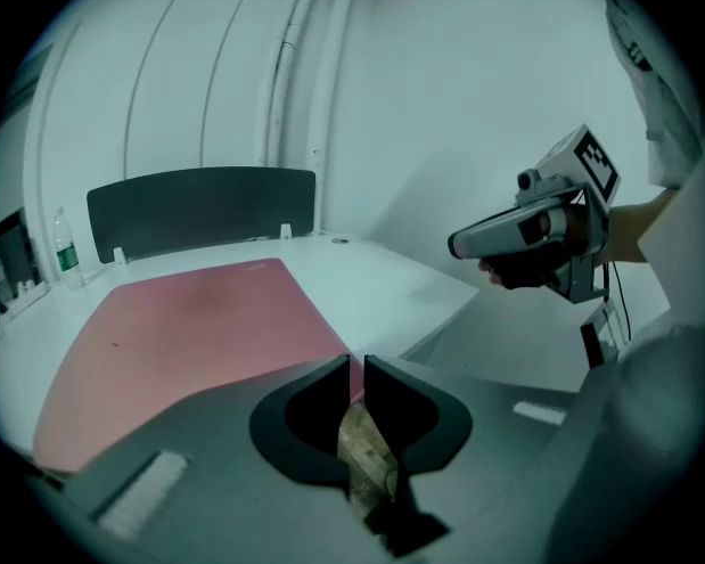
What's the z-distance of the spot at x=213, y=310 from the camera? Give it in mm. 227
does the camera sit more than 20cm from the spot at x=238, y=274 Yep.
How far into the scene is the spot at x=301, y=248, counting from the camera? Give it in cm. 52.8
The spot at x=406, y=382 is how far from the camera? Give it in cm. 6.8
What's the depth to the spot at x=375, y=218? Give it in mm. 689
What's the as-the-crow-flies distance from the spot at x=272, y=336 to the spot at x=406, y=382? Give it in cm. 18.9
